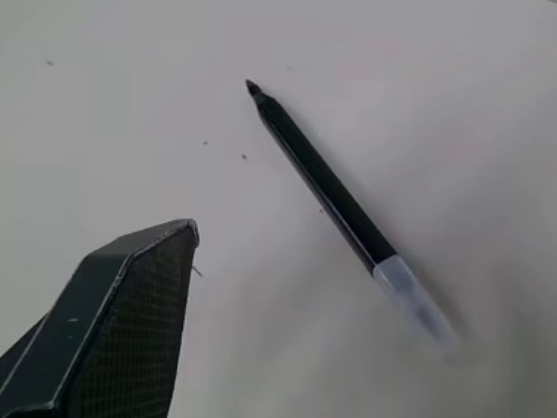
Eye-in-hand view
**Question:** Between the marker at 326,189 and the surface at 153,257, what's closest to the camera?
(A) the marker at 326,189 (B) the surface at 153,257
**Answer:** B

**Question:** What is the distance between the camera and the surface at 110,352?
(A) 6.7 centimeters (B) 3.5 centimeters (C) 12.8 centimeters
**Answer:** A

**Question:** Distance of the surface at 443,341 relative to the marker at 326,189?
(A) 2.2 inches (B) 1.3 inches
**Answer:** A

